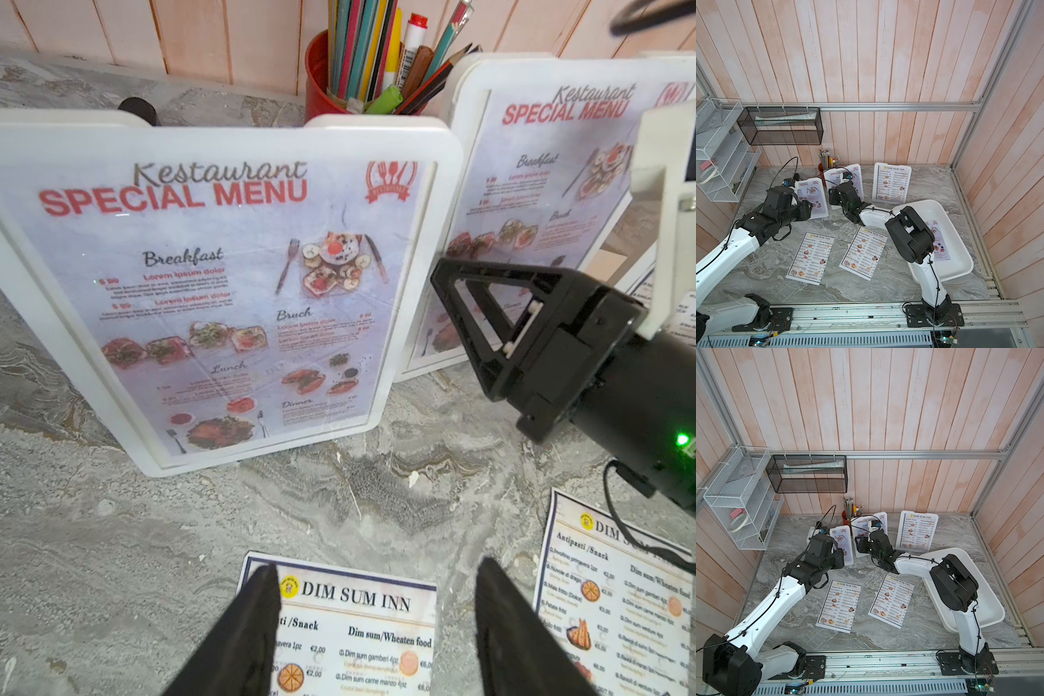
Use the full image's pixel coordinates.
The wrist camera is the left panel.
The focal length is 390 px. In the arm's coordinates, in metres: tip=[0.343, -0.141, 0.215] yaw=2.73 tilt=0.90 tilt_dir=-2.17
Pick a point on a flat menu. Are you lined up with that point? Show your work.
Flat menu: at (358, 601)
Spot straight below the gripper: (312, 549)
Gap right in the image ≈ 0.034 m
Gap up in the image ≈ -0.031 m
Image right, in the arm's axes = (cos(yaw), sin(yaw)) = (cos(2.73), sin(2.73)) = (-0.916, 0.400)
Image up, in the arm's axes = (-sin(yaw), cos(yaw)) = (-0.400, -0.916)
Move = gap right * image right + gap up * image up = 0.034 * (-0.916, 0.400) + (-0.031) * (-0.400, -0.916) = (-0.019, 0.042) m
Goal = tip + move = (0.343, -0.141) + (-0.019, 0.042) = (0.324, -0.099) m
Length of the move = sqrt((-0.019)^2 + 0.042^2) = 0.046 m
Lined up (within 0.02 m)? 0.046 >= 0.02, so no
